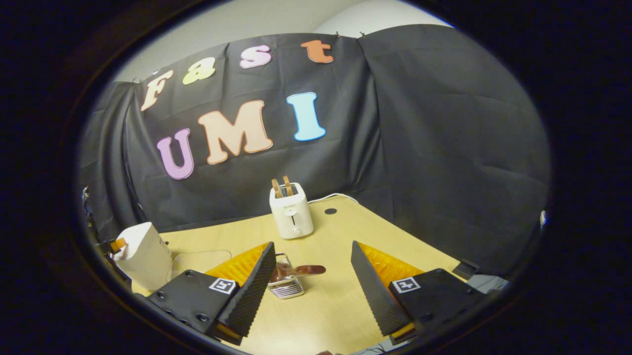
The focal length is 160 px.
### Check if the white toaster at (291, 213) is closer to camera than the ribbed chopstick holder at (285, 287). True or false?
False.

